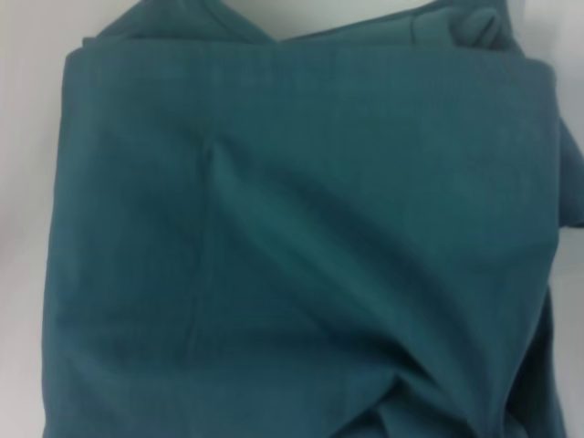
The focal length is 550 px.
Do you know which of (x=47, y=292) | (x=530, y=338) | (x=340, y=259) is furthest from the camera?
(x=47, y=292)

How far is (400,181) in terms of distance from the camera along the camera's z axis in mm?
234

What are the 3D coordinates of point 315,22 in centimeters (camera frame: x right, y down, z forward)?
(1.0, -11.0, 30.8)

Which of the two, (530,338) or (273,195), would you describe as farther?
(273,195)

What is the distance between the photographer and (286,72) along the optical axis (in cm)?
26.0

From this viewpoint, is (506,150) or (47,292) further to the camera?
(47,292)

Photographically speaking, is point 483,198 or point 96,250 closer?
point 483,198

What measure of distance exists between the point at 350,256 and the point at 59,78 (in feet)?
0.871

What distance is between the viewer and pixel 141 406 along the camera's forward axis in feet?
0.809

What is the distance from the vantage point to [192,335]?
251 mm

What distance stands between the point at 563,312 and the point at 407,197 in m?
0.080

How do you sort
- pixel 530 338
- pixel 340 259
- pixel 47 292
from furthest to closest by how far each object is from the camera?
pixel 47 292 > pixel 340 259 > pixel 530 338

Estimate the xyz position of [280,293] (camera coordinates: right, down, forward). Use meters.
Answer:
(-0.007, 0.032, 0.247)

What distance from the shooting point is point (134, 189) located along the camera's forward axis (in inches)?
10.75

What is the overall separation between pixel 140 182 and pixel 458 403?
0.175m

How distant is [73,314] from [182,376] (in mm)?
63

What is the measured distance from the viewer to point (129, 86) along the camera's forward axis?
0.940 feet

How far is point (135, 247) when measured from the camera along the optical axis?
0.268m

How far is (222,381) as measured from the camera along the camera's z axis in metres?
0.237

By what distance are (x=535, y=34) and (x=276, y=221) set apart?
0.146m

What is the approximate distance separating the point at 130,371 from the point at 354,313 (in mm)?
105

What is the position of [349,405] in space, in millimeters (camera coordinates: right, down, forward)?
(21, 73, 221)

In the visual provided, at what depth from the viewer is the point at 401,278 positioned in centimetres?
22.3
